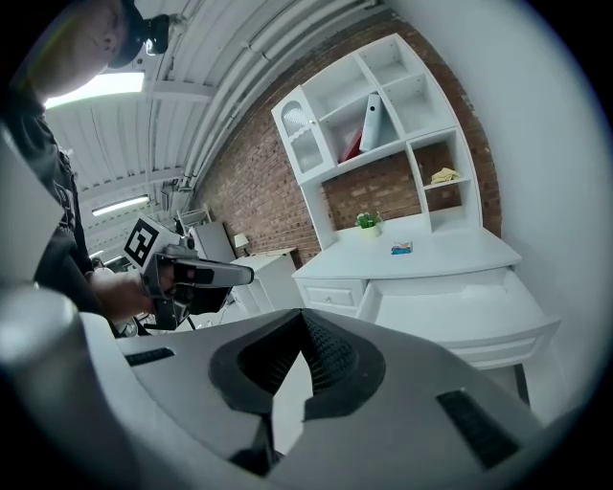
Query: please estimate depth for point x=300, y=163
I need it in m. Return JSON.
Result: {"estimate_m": 0.93}
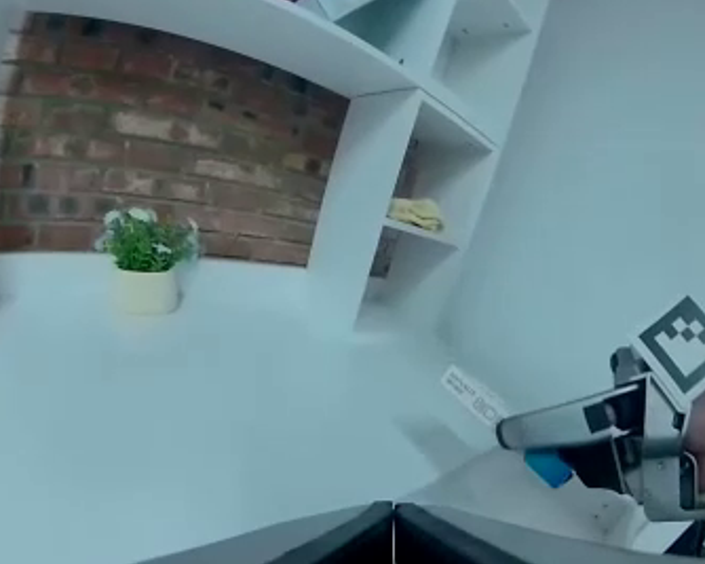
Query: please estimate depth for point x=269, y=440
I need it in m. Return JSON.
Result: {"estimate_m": 0.33}
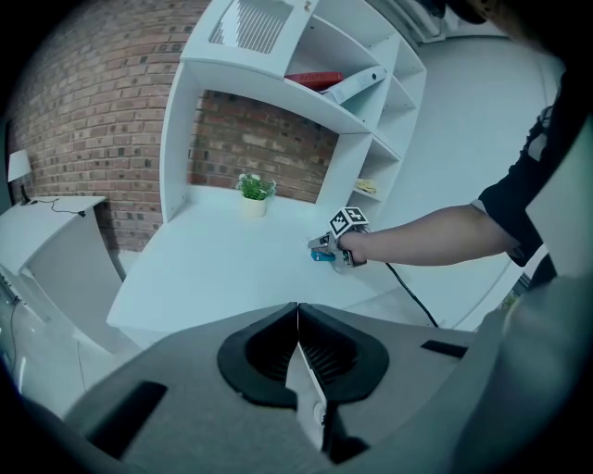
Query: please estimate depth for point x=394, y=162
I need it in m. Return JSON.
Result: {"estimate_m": 0.64}
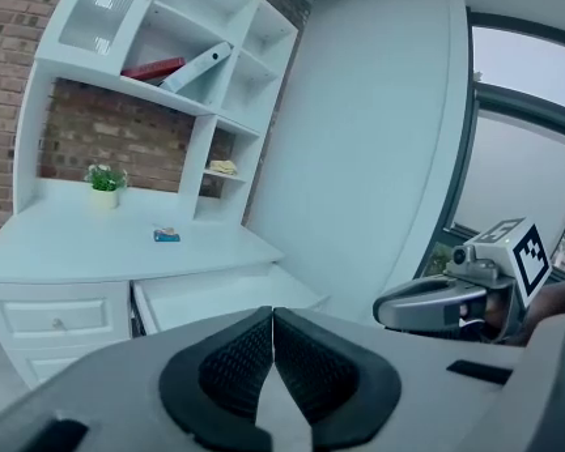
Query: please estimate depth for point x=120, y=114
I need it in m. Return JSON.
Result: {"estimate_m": 0.68}
